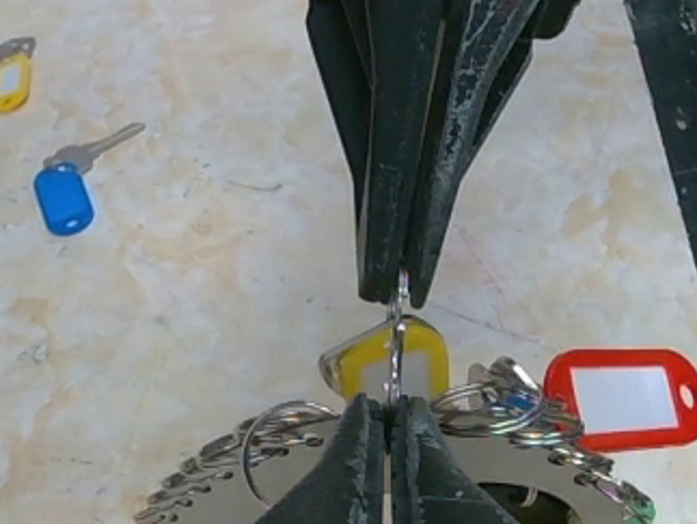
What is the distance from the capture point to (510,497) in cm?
15.5

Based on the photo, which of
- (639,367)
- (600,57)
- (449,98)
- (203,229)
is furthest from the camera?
(600,57)

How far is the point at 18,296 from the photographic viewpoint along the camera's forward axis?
1.199 ft

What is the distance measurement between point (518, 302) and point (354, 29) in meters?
0.187

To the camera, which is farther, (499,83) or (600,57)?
(600,57)

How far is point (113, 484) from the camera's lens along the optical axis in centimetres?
29.6

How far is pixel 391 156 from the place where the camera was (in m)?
0.147

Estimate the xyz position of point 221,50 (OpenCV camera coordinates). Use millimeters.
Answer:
(-70, -117, 479)

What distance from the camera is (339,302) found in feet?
1.122

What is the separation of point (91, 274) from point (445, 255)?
15.2 cm

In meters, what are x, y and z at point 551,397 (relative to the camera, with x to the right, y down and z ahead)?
(0.042, 0.028, 0.170)

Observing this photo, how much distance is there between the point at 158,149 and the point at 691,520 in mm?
295

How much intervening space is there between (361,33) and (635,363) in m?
0.090

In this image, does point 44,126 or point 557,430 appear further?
point 44,126

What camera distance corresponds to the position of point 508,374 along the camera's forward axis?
0.519 ft

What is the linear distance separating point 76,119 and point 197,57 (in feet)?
0.246

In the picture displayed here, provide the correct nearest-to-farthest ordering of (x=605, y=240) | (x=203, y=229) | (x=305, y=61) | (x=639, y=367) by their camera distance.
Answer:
1. (x=639, y=367)
2. (x=605, y=240)
3. (x=203, y=229)
4. (x=305, y=61)

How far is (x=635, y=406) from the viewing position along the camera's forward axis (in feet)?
0.573

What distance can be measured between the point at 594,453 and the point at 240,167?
0.287 metres

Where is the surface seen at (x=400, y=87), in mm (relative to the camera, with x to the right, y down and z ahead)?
(9, -29, 145)

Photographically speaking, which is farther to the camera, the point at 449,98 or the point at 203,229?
the point at 203,229

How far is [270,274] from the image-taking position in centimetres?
35.7

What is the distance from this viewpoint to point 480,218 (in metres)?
0.366
